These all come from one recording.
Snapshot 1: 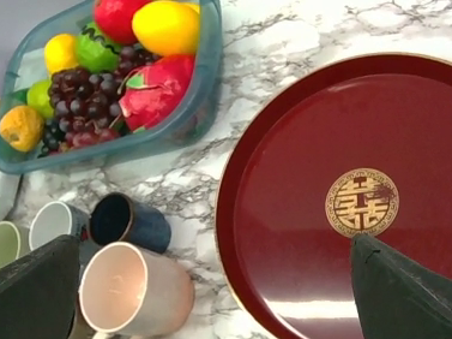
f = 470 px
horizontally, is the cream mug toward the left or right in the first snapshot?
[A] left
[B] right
A

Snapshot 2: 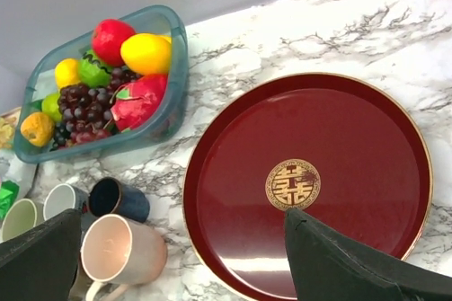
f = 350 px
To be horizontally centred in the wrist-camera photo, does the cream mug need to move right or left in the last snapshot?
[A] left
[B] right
B

